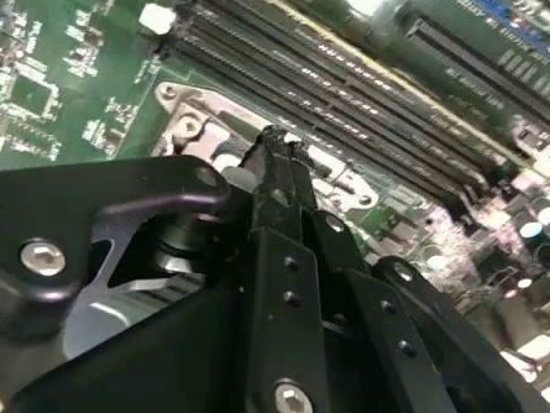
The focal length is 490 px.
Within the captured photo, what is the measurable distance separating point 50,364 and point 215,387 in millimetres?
23

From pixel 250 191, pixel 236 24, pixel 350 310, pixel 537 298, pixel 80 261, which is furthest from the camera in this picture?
pixel 537 298

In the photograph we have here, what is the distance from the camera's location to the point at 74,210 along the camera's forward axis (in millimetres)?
79

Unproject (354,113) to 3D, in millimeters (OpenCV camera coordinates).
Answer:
(29, -35, 185)

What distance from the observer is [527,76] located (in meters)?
0.180

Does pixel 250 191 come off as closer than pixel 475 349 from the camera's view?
No

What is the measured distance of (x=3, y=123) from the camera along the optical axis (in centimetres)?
18.8

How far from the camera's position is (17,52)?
0.562ft

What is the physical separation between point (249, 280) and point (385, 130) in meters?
0.121

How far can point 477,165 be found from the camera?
198 mm

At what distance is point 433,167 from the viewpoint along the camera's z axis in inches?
7.89

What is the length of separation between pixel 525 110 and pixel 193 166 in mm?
129

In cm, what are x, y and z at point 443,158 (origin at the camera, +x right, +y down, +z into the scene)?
(6.7, -1.9, 20.0)

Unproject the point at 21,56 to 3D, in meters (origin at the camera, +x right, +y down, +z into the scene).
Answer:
(-0.093, -0.055, 0.172)

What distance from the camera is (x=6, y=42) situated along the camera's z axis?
0.164 metres

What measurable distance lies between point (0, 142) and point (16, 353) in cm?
15.8

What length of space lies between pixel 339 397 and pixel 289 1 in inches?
5.11

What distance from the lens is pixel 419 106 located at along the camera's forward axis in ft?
0.609

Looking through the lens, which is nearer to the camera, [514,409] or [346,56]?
[514,409]

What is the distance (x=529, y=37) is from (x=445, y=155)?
0.166 ft

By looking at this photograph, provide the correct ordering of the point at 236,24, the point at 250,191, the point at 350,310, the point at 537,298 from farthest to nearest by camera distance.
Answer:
the point at 537,298 → the point at 236,24 → the point at 250,191 → the point at 350,310

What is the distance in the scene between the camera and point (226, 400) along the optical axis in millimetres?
67
